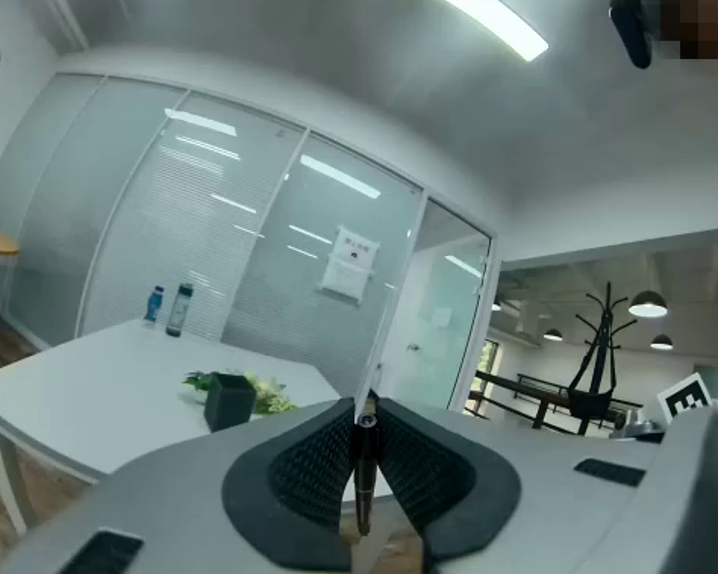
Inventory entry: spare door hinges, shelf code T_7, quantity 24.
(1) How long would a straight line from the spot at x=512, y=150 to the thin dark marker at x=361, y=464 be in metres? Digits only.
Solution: 3.12
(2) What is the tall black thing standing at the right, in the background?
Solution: A coat rack
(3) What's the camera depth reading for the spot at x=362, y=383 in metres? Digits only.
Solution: 1.67
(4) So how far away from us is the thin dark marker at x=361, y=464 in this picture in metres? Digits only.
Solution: 0.10
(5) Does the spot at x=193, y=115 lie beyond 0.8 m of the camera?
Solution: Yes
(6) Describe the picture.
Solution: A gripper holds a dark pen-like object in an office with frosted glass partitions, a white table with bottles and a plant, and a coat rack in the background.
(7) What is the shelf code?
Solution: T_7
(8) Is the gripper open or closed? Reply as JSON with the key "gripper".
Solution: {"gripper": "closed"}
